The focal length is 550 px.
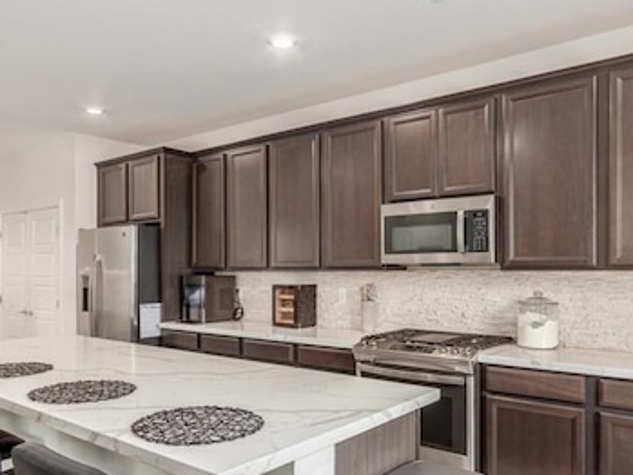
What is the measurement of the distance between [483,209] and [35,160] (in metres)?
4.76

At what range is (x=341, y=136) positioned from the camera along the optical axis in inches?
159

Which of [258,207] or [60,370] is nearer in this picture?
[60,370]

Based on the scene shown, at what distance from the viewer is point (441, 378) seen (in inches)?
120

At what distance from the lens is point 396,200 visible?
3720mm

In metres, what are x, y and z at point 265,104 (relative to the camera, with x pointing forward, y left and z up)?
(4.50, 0.42, 1.06)

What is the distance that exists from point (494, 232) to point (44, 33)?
277 cm

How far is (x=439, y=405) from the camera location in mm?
3093

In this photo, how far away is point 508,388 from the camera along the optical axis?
289 cm

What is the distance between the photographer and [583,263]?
9.82 ft

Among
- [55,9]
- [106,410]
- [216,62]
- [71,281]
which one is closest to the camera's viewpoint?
[106,410]

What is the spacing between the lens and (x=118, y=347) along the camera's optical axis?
298cm

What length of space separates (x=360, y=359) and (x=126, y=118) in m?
3.01

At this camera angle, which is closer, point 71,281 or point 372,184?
point 372,184

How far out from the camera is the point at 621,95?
9.64ft

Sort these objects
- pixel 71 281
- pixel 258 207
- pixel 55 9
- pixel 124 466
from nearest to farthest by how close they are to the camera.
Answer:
pixel 124 466
pixel 55 9
pixel 258 207
pixel 71 281

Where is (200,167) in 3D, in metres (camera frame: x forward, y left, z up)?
(4.96, 1.05, 0.62)

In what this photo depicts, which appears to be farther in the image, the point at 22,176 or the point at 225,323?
the point at 22,176

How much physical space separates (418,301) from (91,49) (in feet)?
8.77

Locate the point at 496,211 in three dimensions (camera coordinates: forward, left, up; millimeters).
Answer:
(3286, -1027, 142)

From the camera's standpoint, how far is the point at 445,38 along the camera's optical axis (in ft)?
10.8

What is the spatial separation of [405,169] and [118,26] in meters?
1.91

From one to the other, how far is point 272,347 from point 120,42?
2.21m
